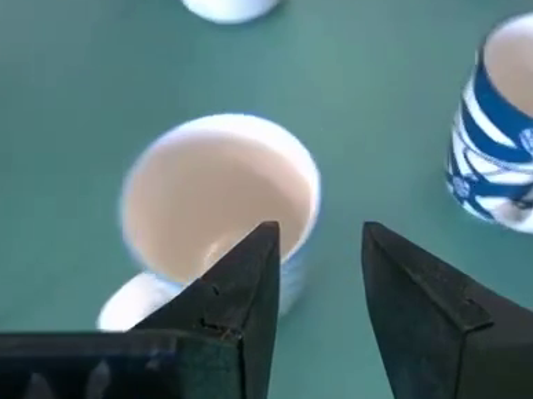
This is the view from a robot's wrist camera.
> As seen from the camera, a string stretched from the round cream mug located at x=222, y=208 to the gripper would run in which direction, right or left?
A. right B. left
A
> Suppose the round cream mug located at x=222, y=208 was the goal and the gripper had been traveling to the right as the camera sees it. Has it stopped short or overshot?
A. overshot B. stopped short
A
